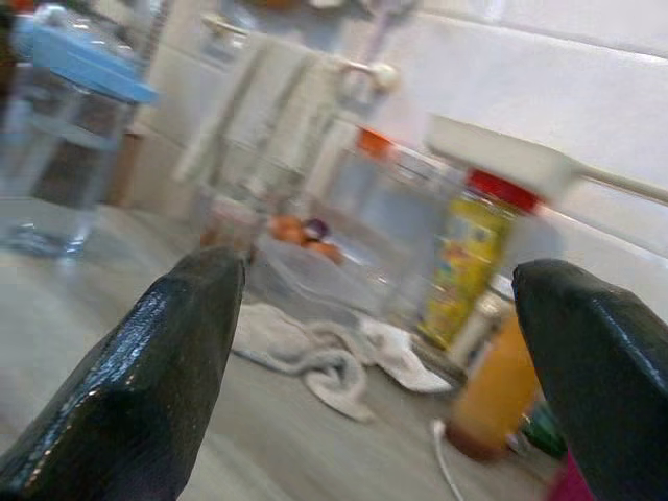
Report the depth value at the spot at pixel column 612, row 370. 6.7 centimetres
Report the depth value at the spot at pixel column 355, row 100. 84.3 centimetres
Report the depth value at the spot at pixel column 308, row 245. 54.8 centimetres
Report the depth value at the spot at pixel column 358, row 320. 43.1 centimetres
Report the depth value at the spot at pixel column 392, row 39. 82.1 centimetres
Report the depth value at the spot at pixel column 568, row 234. 59.3 centimetres
